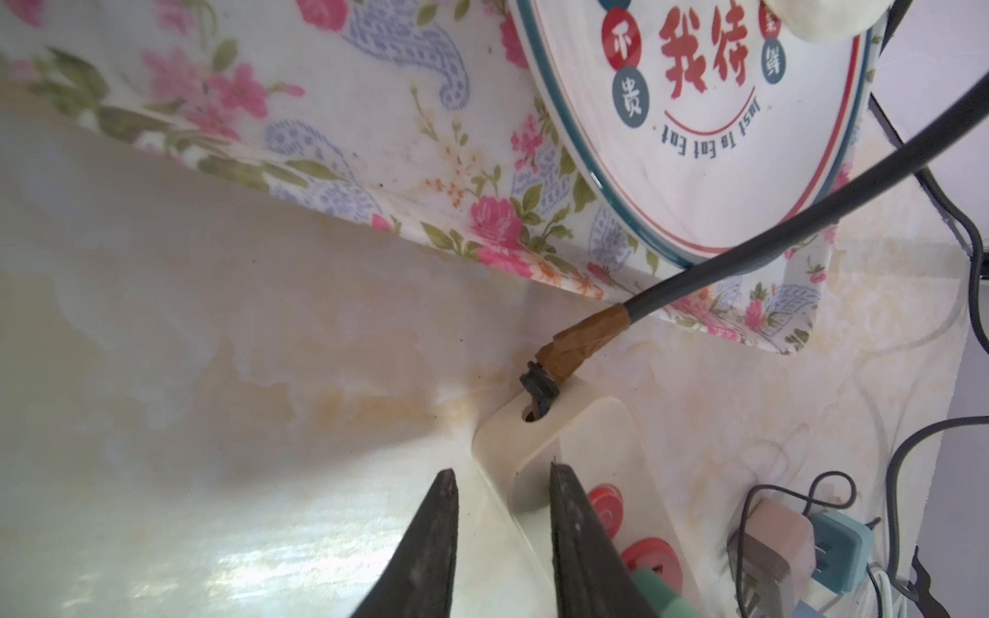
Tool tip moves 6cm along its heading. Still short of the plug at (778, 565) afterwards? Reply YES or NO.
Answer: NO.
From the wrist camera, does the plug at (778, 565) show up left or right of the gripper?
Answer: Right.
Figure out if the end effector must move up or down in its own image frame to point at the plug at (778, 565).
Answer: Down.
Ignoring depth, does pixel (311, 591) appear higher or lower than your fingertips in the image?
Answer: Lower.
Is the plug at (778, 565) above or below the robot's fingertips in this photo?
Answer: Below.
